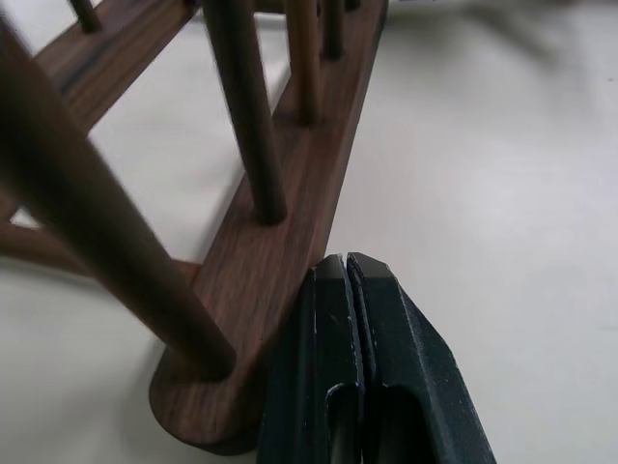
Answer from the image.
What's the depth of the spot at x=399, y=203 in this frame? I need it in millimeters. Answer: 115 millimeters.
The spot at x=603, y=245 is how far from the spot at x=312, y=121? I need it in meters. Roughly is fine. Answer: 0.09 meters.
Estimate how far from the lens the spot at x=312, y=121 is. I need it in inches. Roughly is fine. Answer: 5 inches.
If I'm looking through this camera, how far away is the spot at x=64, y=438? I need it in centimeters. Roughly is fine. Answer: 8 centimeters.
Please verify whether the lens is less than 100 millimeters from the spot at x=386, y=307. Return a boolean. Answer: True
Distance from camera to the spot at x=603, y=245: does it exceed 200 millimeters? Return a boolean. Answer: False
